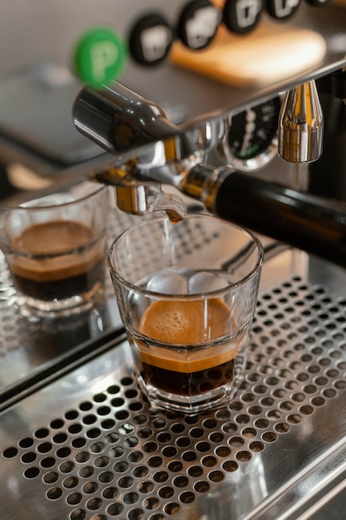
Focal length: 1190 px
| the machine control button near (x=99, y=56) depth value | 43.9 centimeters |
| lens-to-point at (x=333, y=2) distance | 50.5 centimeters |
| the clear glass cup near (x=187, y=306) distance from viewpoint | 60.2 centimeters |
